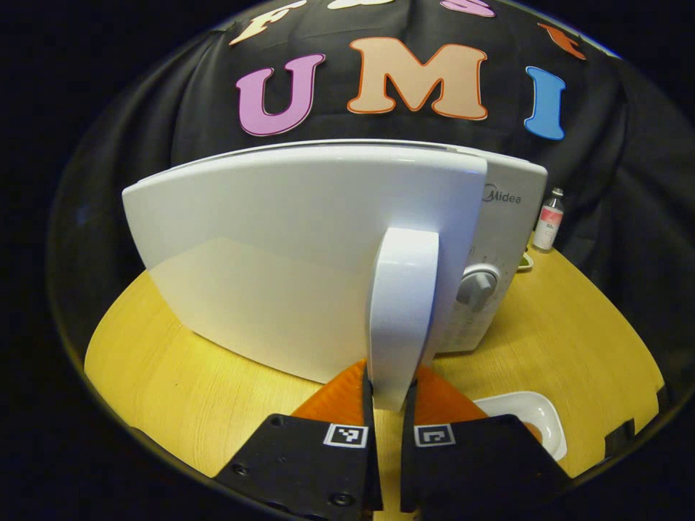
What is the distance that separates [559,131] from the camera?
12.79 inches

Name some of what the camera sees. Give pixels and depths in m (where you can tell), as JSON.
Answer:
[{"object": "white vertical bar handle", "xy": [402, 311], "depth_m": 0.066}, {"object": "white shallow dish", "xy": [532, 420]}, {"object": "grey round dial", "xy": [478, 283], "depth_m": 0.146}]

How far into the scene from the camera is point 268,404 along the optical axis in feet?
0.636

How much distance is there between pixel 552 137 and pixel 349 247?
70.6 cm

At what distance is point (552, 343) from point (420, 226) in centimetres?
32.2

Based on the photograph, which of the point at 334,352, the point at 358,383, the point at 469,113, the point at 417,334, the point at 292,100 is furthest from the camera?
the point at 292,100

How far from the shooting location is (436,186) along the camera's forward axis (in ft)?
0.219

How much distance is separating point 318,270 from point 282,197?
0.126ft

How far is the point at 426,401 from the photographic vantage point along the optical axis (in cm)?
7.8

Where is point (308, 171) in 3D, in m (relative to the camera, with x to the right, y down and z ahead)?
(-0.015, -0.035, 0.075)

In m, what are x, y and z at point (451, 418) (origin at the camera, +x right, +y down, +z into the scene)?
(0.035, 0.068, 0.061)

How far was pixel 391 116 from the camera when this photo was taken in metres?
0.458

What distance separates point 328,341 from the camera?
132 millimetres

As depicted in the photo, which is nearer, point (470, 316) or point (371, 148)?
point (371, 148)

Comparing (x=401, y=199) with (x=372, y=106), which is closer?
(x=401, y=199)

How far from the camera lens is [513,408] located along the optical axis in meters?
0.147

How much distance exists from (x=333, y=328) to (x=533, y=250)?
0.540 meters

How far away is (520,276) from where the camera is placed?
340 mm
